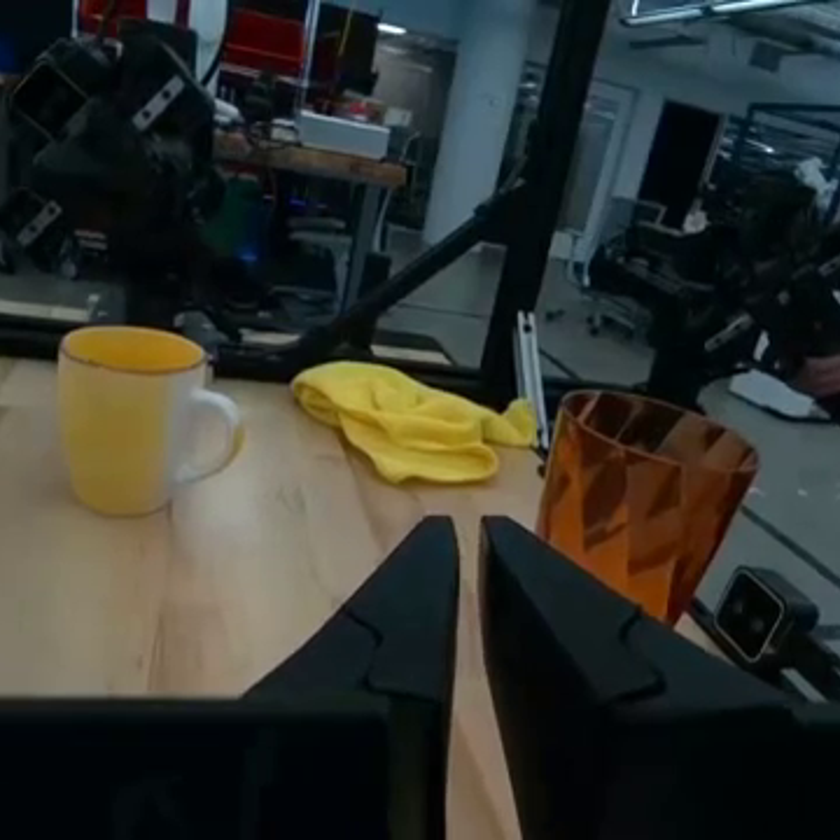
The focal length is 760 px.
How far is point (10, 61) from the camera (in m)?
3.691
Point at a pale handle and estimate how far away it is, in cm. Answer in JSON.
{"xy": [206, 400], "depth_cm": 46.5}
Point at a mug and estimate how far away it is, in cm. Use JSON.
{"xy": [134, 372], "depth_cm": 43.1}
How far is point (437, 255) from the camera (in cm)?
76.7
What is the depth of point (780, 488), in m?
2.863
